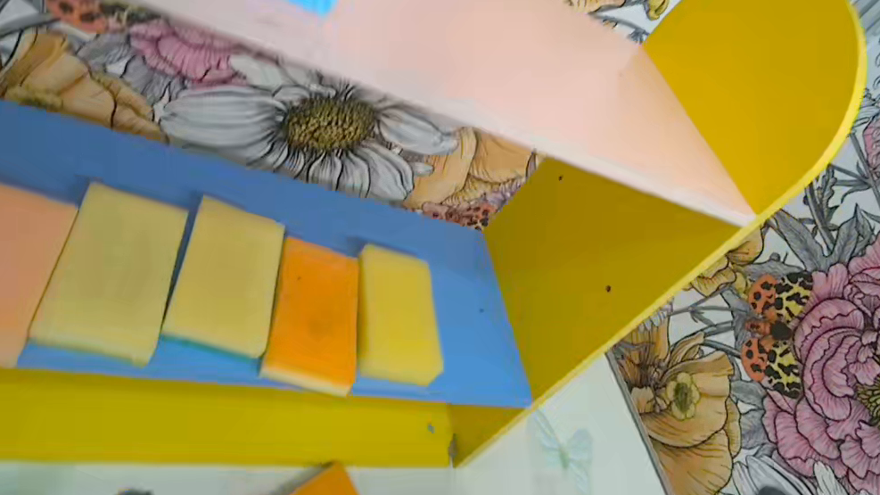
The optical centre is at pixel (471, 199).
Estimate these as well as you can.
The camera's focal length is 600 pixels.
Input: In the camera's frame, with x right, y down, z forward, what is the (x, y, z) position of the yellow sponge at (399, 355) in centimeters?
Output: (-4.3, 12.9, 49.0)
